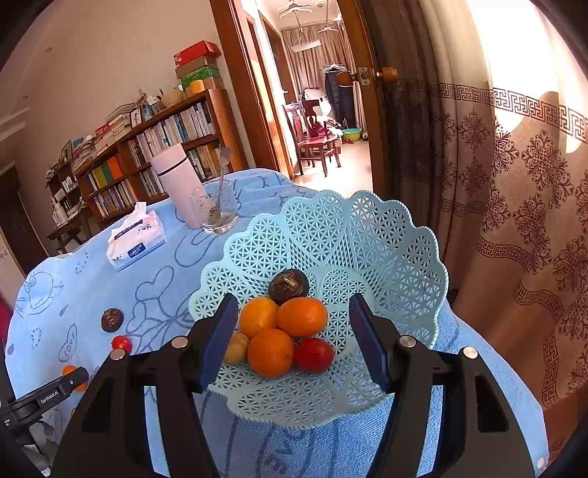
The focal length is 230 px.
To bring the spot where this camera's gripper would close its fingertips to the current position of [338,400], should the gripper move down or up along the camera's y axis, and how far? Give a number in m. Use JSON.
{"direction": "down", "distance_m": 0.061}

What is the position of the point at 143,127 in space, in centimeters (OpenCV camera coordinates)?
(-94.4, -72.6, 108.5)

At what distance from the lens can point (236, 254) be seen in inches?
9.63

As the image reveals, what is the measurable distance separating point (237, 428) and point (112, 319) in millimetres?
231

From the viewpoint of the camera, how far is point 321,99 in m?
2.598

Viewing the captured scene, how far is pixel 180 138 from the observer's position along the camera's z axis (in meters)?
1.165

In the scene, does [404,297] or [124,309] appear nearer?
[404,297]

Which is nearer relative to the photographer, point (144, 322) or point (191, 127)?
point (144, 322)

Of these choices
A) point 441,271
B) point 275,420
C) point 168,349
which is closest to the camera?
point 168,349

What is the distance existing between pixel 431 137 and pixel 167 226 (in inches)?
38.12

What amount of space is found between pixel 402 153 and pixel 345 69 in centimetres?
395.3

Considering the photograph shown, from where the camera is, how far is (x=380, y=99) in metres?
0.555

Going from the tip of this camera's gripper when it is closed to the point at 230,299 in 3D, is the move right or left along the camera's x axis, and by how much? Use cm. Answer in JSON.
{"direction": "left", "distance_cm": 3.2}

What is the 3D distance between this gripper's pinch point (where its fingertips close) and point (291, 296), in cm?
7.0

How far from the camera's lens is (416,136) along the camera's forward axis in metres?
0.757

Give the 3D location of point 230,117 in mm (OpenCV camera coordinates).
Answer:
(-361, -727, 1159)

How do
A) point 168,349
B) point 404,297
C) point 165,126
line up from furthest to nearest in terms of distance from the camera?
point 165,126 → point 404,297 → point 168,349

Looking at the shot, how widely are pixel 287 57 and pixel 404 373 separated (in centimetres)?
517.3

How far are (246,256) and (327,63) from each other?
16.902 ft

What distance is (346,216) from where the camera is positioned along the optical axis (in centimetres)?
22.6

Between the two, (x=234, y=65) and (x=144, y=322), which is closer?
(x=144, y=322)

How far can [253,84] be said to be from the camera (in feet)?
3.597

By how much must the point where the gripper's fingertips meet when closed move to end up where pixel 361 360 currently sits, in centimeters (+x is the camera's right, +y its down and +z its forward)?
(5.1, 5.2, 1.7)

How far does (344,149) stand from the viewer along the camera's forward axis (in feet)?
11.255

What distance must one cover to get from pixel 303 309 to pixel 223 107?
1271 millimetres

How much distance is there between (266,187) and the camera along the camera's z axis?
0.463m

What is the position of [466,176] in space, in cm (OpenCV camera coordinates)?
(57.1, -20.9, 55.1)
